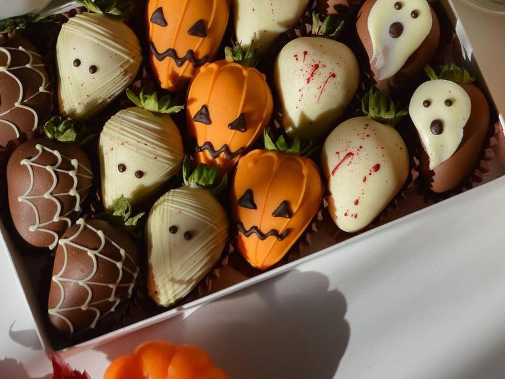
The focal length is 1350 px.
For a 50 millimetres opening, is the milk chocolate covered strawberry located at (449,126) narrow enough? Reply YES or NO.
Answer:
YES
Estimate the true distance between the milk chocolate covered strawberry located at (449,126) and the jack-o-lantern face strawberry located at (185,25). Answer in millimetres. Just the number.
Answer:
118
